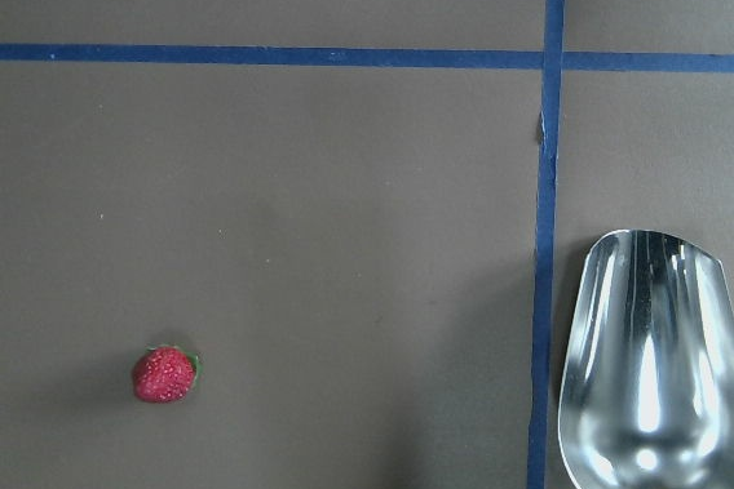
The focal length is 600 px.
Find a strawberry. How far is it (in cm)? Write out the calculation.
Position in the image: (164, 372)
Opposite edges: (166, 346), (166, 401)
Apparent size = 401 − 346 = 55 px
Physical size ≈ 3.0 cm
Distance from the camera = focal length × physical size / apparent size = 600 × 3.0 / 55 = 32.7 cm
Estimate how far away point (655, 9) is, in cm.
32.7
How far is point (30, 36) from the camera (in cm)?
34.7
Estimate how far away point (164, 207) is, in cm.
34.7
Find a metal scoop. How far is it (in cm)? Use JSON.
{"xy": [655, 426], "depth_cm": 31.3}
